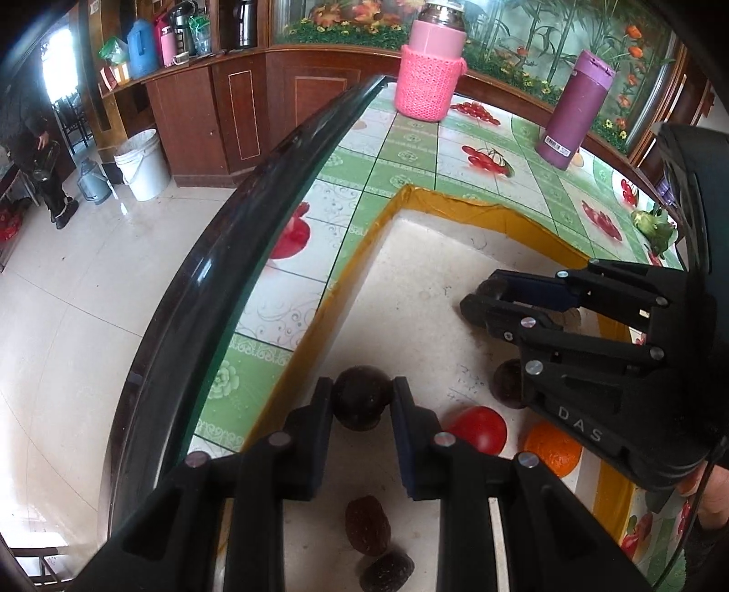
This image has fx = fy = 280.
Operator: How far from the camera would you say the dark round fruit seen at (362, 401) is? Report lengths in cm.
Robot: About 10.9 cm.
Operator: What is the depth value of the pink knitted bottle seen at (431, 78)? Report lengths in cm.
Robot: That's 24.3 cm.
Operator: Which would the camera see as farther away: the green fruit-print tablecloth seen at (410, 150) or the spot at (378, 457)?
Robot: The green fruit-print tablecloth seen at (410, 150) is further away.
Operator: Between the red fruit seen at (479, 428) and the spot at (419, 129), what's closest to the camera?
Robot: The red fruit seen at (479, 428) is closer.
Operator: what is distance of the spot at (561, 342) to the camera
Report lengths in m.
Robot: It's about 0.089 m away.
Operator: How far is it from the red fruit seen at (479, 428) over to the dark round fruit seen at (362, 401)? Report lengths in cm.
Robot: ~5.3 cm
